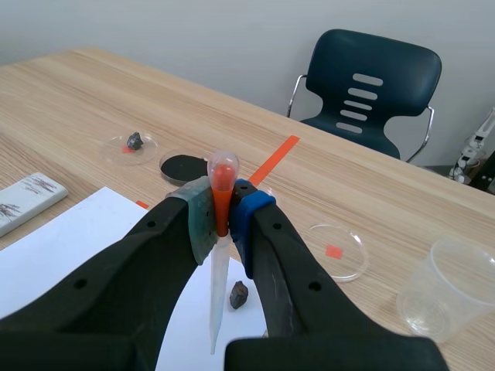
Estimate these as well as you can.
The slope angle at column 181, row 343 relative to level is 0 deg.
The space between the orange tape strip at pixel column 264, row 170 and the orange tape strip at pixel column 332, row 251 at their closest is 5.9 in.
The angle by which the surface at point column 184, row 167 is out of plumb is 89 deg.
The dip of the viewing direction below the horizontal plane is 41 deg.
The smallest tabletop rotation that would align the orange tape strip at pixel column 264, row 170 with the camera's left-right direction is 59 deg.
